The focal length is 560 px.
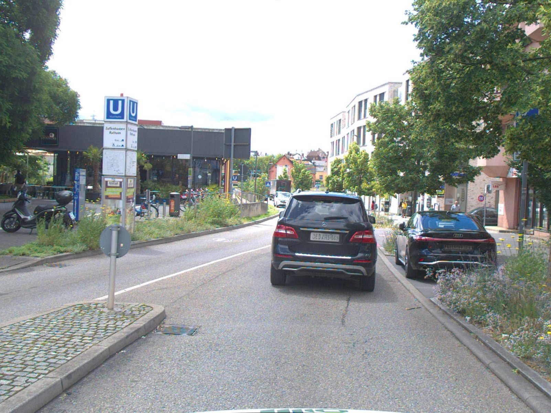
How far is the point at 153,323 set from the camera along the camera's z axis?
660 centimetres

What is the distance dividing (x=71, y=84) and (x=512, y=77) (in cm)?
2834

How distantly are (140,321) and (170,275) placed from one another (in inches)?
174

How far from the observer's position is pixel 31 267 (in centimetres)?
1143

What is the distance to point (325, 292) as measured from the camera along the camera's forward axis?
9539 mm

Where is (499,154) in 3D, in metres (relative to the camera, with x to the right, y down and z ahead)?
(2.84, -0.64, 7.05)

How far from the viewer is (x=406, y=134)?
58.2 feet

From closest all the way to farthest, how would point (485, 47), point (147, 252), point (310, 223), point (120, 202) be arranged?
point (485, 47) → point (310, 223) → point (147, 252) → point (120, 202)

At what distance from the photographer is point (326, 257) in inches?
358

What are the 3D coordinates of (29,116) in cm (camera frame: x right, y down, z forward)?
(-976, -342, 2203)

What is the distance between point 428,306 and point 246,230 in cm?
1719

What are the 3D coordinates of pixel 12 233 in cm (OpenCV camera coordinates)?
(-758, 73, 1603)

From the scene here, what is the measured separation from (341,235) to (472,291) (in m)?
2.55

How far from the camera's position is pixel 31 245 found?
1320 cm

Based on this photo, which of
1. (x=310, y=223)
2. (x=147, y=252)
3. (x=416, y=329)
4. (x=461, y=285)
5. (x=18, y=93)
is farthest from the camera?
(x=18, y=93)

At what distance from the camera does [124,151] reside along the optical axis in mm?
16361

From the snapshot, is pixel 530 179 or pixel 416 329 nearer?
pixel 416 329

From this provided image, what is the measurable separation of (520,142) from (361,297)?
3395 millimetres

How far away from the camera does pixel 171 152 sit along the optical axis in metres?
34.5

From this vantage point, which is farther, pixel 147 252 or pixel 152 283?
pixel 147 252

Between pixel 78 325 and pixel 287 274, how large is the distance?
452 cm

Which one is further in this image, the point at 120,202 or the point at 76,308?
the point at 120,202

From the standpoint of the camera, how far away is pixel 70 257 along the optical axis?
12.8m
